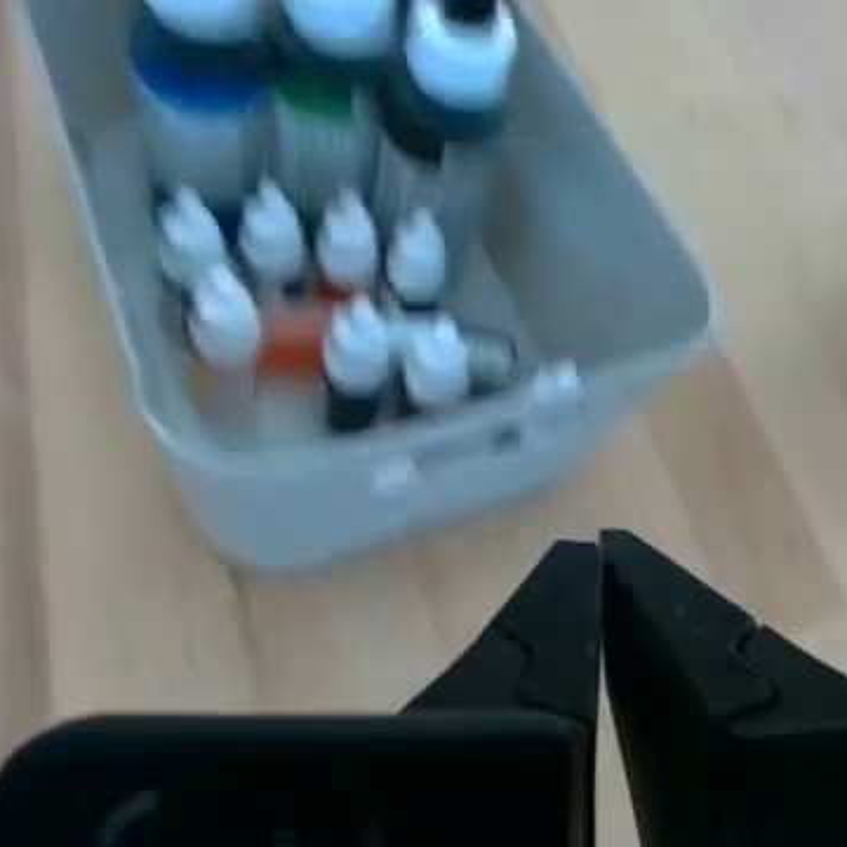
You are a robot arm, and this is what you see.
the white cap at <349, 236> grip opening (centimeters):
1.9
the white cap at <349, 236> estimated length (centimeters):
3.1
